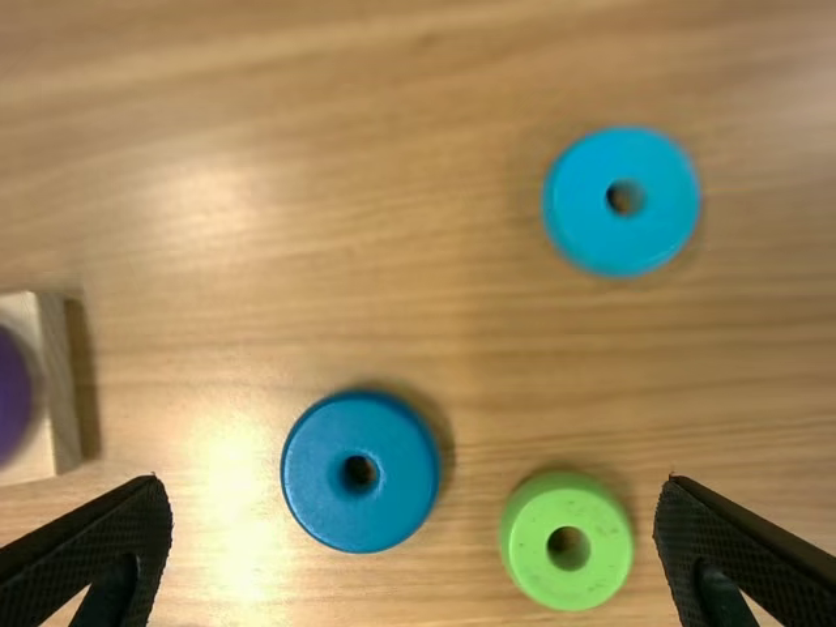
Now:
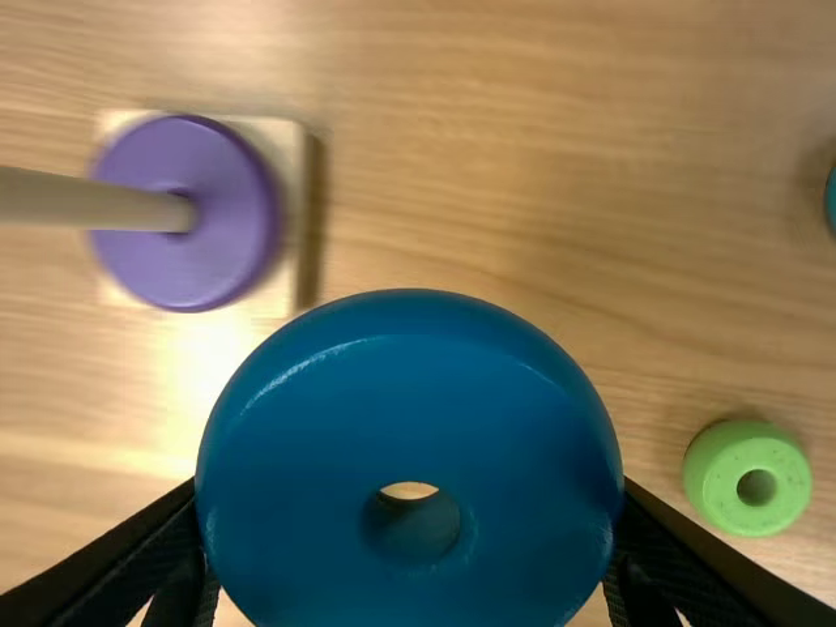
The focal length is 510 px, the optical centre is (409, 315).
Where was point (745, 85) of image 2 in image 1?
[437, 155]
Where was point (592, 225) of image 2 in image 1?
[335, 314]
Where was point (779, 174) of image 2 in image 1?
[497, 222]
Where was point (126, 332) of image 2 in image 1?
out of view
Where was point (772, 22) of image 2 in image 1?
[442, 100]
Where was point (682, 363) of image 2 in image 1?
[467, 428]
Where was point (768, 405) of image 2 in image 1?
[573, 451]
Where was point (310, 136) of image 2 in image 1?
[60, 299]
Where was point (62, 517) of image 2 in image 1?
out of view
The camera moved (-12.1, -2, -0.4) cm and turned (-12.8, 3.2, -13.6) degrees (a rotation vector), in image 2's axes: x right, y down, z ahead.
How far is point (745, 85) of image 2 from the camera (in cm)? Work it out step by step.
Same point in image 1: (437, 155)
Lens distortion: small
With the camera's turn undone = (437, 155) rotated by (12.8, -3.2, 13.6) degrees = (465, 29)
Parallax in x = 465 - 745 = -280 px
Pixels from centre = 465 - 409 = 56 px
Depth = (focal length * move right - pixels from centre * move ahead) / parallax = (510 * (-12.1) - 56 * (-0.4)) / (-280) = (-6171 - (-22.4)) / (-280) = -6148.6 / (-280) = 22.0 cm
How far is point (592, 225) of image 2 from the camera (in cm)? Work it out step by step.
Same point in image 1: (335, 314)
Lens distortion: small
With the camera's turn undone = (335, 314) rotated by (12.8, -3.2, 13.6) degrees = (319, 177)
Parallax in x = 319 - 592 = -273 px
Pixels from centre = 319 - 409 = -90 px
Depth = (focal length * move right - pixels from centre * move ahead) / parallax = (510 * (-12.1) - (-90) * (-0.4)) / (-273) = (-6171 - 36) / (-273) = -6207 / (-273) = 22.7 cm
